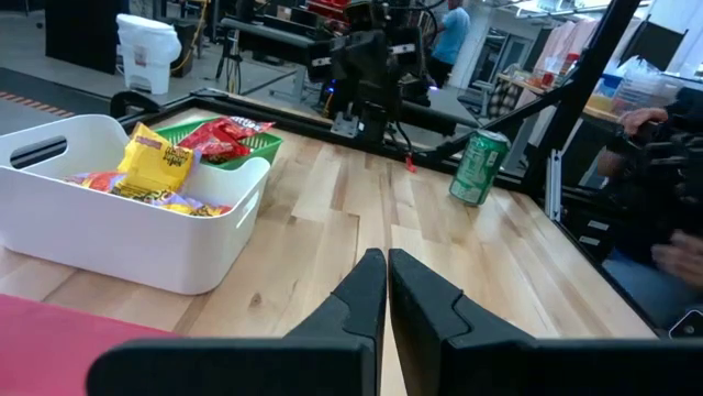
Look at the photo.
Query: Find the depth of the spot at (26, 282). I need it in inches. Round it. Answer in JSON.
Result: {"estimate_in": 10}
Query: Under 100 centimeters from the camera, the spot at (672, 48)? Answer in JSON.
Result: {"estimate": false}
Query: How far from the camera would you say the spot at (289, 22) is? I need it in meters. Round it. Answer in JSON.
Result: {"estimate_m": 1.26}
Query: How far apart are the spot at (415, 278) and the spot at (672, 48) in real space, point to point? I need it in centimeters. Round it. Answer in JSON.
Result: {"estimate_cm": 399}
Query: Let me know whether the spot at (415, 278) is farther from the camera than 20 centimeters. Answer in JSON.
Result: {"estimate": false}
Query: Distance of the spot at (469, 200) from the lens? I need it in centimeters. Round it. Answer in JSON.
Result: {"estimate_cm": 61}
